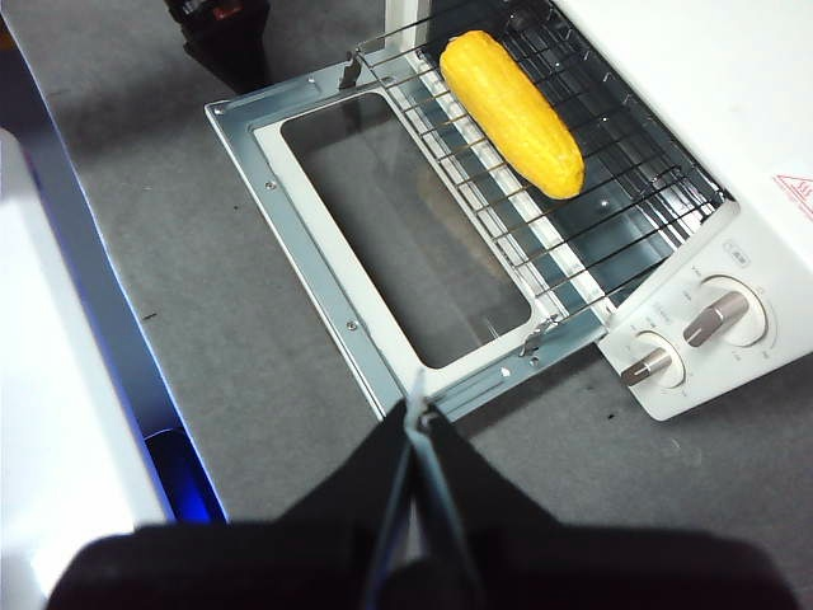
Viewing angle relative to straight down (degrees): 24°
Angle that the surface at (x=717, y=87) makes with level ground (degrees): 3°
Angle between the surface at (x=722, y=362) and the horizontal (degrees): 89°
